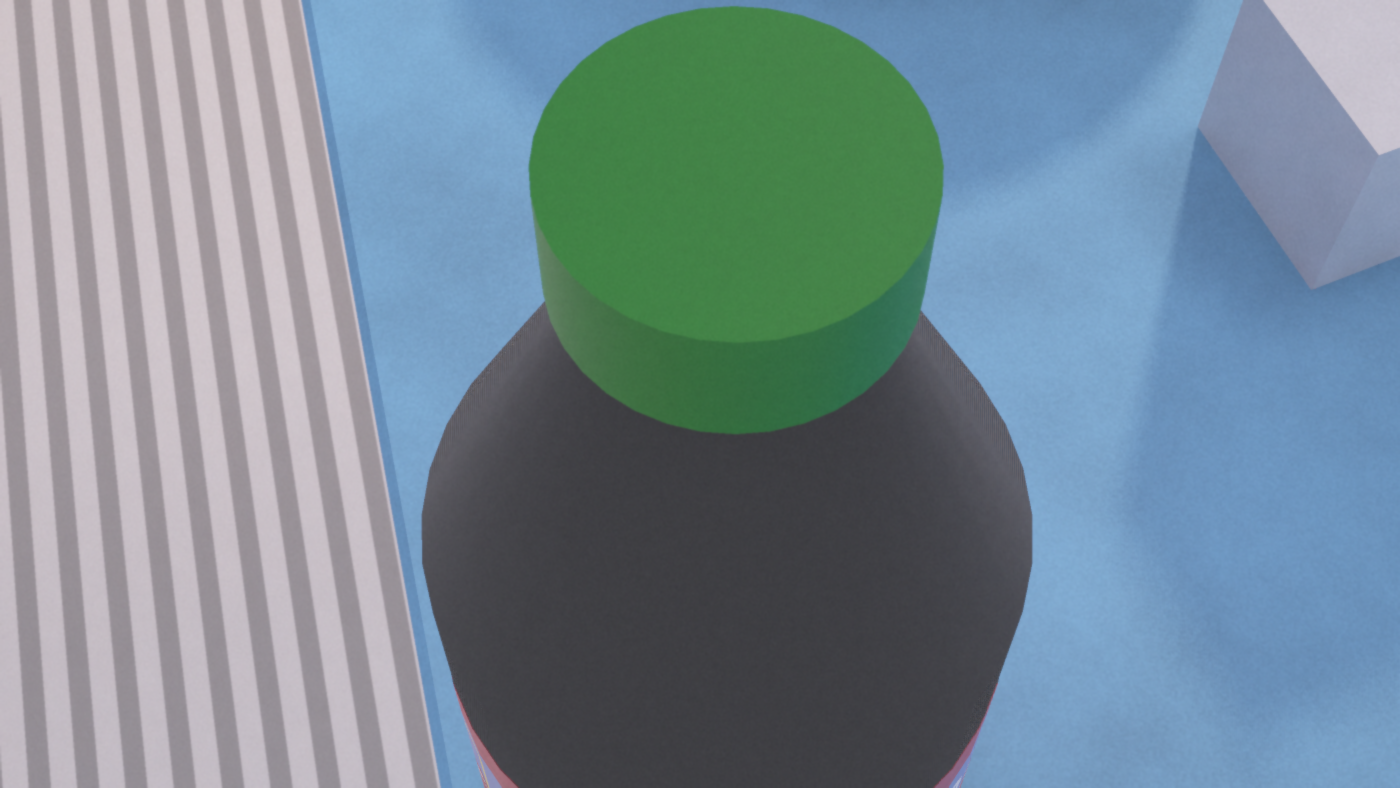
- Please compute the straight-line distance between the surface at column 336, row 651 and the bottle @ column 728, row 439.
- 0.941m
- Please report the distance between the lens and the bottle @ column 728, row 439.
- 0.148m
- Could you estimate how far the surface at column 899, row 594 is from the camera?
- 0.165m
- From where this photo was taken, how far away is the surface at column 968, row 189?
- 0.369m
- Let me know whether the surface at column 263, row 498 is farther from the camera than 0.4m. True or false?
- true
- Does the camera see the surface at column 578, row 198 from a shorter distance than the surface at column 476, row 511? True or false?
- true
